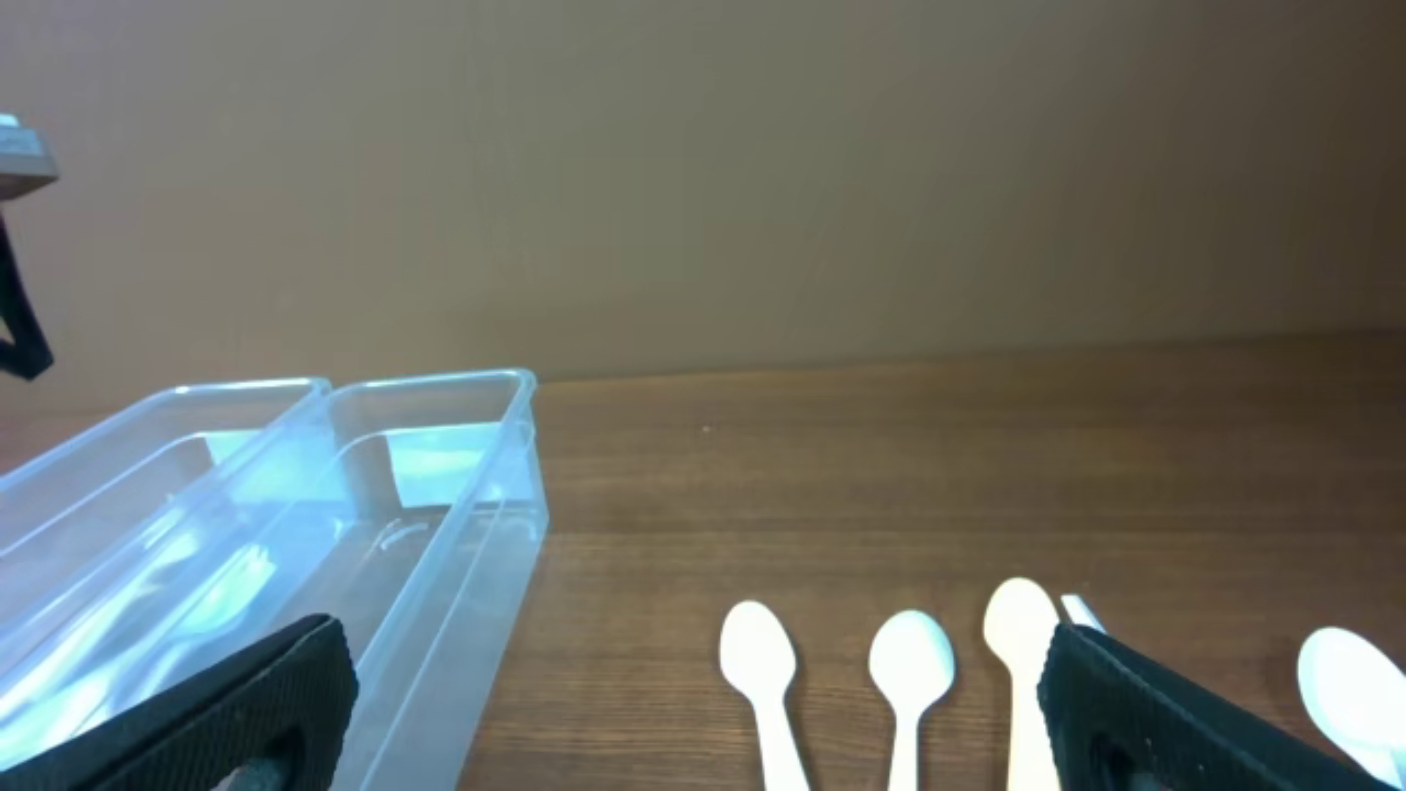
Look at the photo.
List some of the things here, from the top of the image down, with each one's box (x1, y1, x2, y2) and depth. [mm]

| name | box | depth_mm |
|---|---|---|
| clear plastic bin | [0, 371, 547, 789] | 463 |
| clear plastic bin | [0, 378, 332, 672] | 394 |
| white plastic spoon | [984, 578, 1059, 791] | 321 |
| white plastic spoon | [721, 600, 808, 791] | 319 |
| white plastic spoon | [870, 611, 956, 791] | 311 |
| white plastic spoon | [1298, 628, 1406, 789] | 272 |

